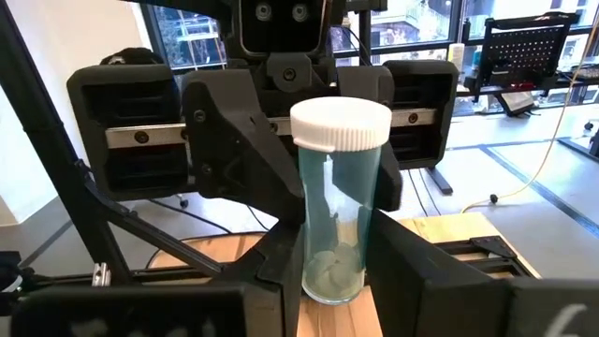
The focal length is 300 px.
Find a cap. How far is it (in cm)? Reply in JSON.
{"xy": [342, 124], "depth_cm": 7.8}
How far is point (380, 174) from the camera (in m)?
0.107
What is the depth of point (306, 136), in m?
0.084
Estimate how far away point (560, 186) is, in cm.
219.7
